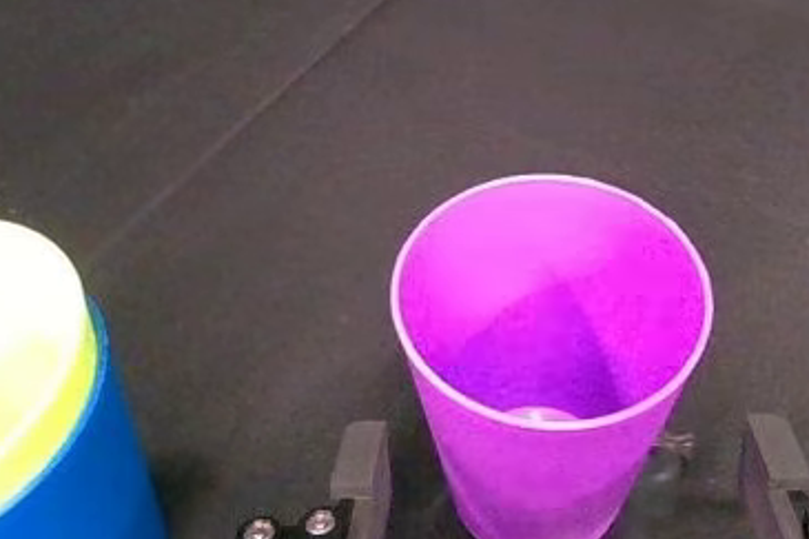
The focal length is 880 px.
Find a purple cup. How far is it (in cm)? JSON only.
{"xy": [553, 302], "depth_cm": 21.7}
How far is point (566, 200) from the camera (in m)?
0.198
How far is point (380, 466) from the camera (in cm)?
16.6
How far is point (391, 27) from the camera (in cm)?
37.4
